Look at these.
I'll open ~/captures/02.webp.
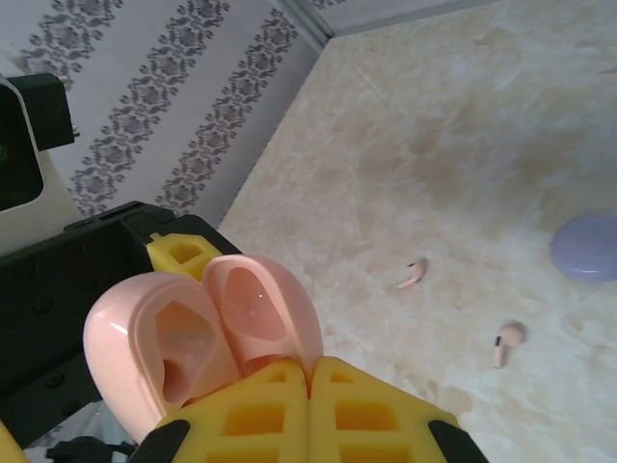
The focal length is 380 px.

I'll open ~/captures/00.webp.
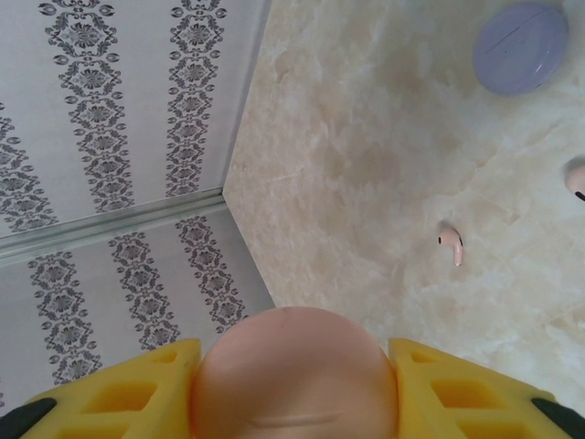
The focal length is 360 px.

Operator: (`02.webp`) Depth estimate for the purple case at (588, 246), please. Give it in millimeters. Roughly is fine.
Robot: Maybe 260 millimetres.
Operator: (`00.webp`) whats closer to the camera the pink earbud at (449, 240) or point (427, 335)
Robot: Pretty sure it's the pink earbud at (449, 240).
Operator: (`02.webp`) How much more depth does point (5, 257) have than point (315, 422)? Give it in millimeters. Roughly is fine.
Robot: Point (5, 257) is 61 millimetres farther back.
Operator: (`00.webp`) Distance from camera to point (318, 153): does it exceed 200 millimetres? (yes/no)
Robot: yes
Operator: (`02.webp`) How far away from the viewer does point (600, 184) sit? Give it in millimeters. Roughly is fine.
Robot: It's roughly 290 millimetres from the lens.
